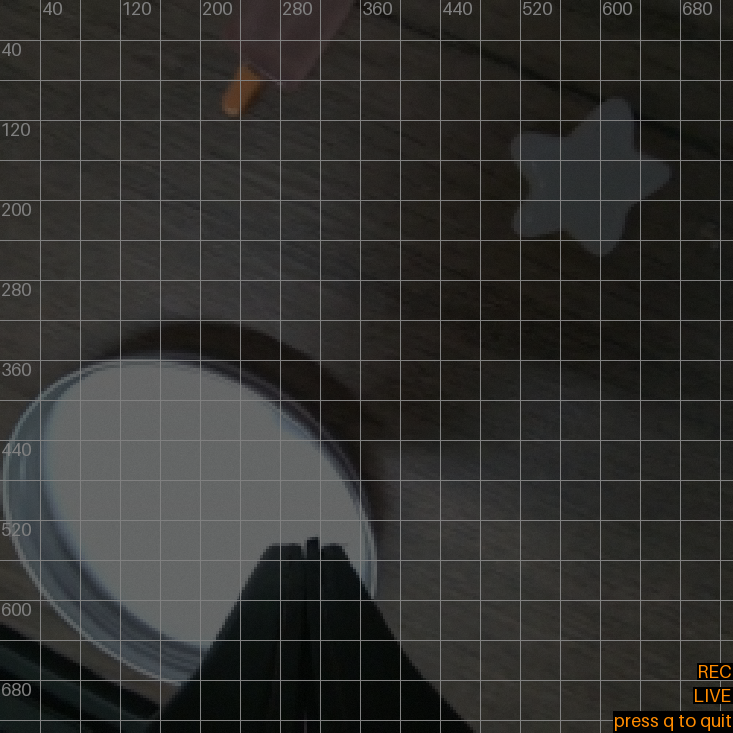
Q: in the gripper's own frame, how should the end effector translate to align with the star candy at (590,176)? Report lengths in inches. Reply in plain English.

Correction is 1.6 inches to the right and 2.4 inches up.

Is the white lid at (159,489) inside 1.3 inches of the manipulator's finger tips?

No.

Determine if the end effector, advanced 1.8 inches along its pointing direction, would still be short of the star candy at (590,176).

No.

